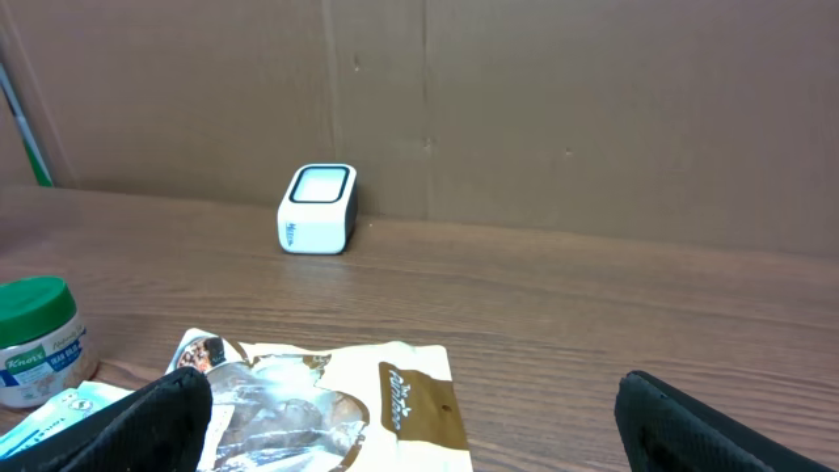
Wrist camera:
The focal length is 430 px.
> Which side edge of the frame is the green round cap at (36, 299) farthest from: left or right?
Right.
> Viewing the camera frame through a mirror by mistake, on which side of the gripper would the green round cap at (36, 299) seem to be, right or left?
Right.
